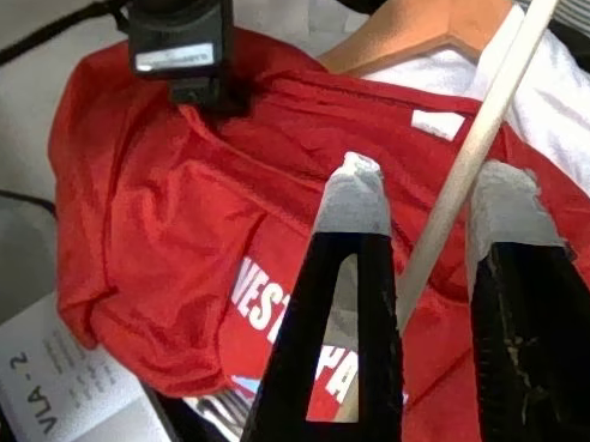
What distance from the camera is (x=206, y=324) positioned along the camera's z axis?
44.6 centimetres

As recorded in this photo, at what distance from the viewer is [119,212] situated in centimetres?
44.9

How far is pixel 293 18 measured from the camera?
0.504 meters

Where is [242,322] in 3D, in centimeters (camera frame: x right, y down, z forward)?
(-2.6, 5.5, 42.7)

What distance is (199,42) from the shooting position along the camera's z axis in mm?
371

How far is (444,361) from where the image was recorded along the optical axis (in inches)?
14.22

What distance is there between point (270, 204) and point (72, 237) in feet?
0.409

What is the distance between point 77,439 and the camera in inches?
21.51

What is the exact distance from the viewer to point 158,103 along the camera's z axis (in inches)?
18.19

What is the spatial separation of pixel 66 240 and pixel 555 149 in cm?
28.7

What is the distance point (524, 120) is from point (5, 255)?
0.380 meters

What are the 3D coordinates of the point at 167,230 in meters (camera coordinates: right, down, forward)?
(-0.070, 0.005, 0.445)

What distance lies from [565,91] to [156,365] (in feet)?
0.915

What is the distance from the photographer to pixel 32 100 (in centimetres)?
89.8

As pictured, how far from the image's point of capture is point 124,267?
449 millimetres

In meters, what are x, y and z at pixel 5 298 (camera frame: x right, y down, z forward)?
(-0.205, 0.056, 0.579)

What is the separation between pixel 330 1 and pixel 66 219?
21.8 cm

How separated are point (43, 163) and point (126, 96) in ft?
1.449
